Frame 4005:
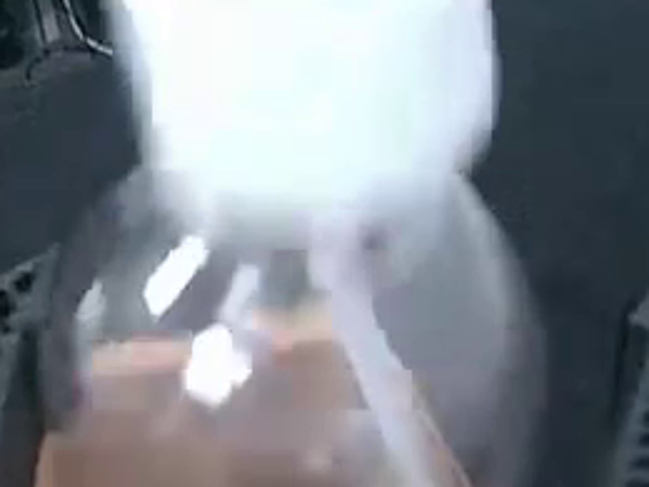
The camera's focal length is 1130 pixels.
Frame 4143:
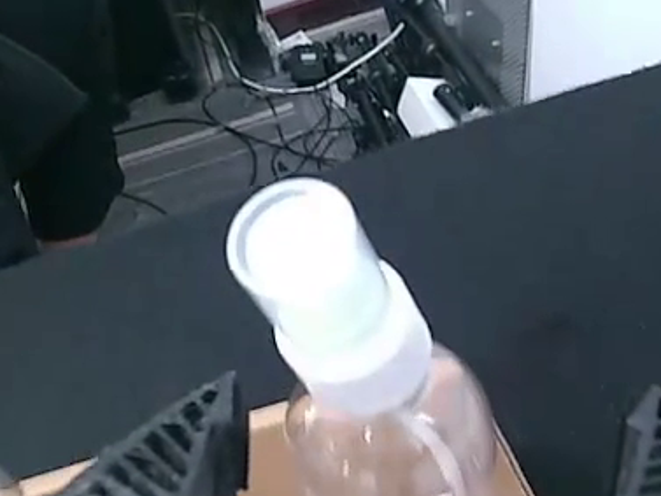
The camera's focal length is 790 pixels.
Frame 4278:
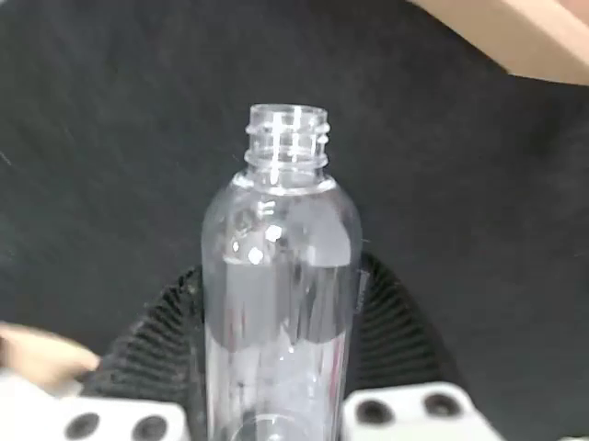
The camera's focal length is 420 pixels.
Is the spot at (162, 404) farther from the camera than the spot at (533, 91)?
No
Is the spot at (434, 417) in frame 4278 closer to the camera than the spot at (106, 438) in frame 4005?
Yes
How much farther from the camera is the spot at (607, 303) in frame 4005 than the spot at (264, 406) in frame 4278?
93 millimetres
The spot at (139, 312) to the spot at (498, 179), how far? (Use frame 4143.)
About 140 millimetres
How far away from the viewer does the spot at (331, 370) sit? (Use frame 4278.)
About 109 millimetres
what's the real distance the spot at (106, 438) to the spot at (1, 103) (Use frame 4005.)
About 152 millimetres
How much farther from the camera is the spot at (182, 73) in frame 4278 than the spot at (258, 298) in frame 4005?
47 millimetres
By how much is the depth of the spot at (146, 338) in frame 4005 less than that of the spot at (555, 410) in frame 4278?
132 millimetres
